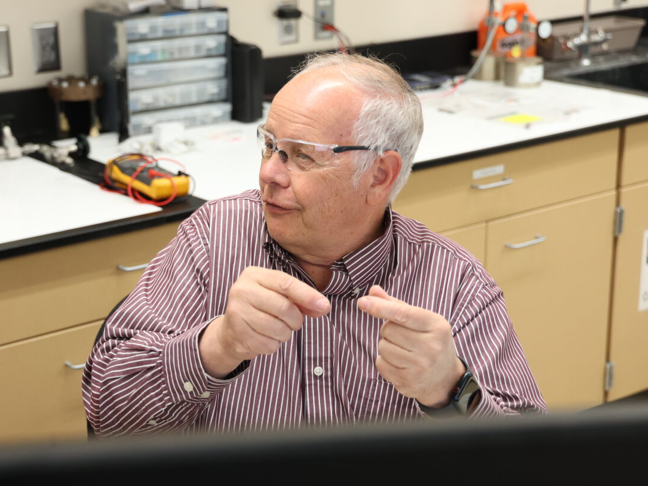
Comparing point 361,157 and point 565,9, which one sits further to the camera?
point 565,9

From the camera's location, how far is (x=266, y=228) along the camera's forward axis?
161 centimetres

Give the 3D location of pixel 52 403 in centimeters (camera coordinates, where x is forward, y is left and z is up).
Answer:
(212, 56, -33)

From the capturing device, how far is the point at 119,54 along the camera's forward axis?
8.64 feet

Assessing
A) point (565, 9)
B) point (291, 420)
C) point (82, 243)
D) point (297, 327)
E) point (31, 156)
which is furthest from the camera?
point (565, 9)

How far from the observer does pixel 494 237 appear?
2754mm

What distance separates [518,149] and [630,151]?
45 cm

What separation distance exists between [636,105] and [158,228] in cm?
163

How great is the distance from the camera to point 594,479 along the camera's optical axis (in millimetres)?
448

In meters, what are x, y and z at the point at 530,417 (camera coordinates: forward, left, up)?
(0.45, -0.09, -0.08)

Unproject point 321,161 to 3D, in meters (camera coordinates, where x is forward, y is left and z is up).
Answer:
(1.51, 0.00, 0.12)

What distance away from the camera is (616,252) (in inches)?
120

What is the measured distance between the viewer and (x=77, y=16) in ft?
8.99

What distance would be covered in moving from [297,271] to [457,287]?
25cm

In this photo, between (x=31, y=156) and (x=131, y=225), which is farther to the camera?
(x=31, y=156)

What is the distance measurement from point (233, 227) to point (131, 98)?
1.17m

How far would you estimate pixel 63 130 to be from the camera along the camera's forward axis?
2.72 m

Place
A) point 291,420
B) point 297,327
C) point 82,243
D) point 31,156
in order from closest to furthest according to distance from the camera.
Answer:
point 297,327 → point 291,420 → point 82,243 → point 31,156

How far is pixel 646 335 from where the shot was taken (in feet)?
10.5

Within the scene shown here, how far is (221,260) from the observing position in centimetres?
160

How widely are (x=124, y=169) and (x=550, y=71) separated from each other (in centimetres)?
183

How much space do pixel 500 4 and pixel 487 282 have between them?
2.13m

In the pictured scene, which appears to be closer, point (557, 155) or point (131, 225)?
point (131, 225)
